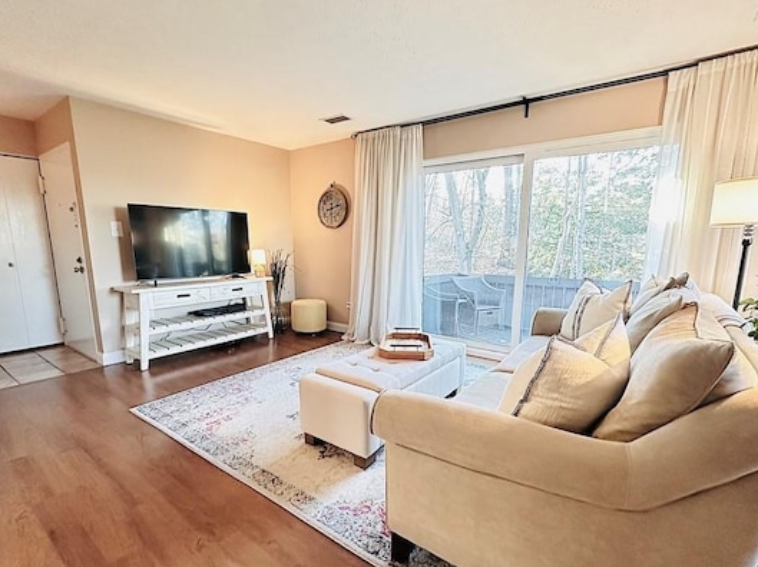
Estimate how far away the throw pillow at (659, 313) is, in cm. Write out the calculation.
Opposite edges: (630, 347), (699, 291)
Actual span ≈ 35.8 cm
Apparent span = √((699 - 630)² + (347 - 291)²) = 89 px
Focal length ≈ 370 px
Depth = focal length · actual span / apparent span = 370 · 35.8 / 89 = 148.8 cm
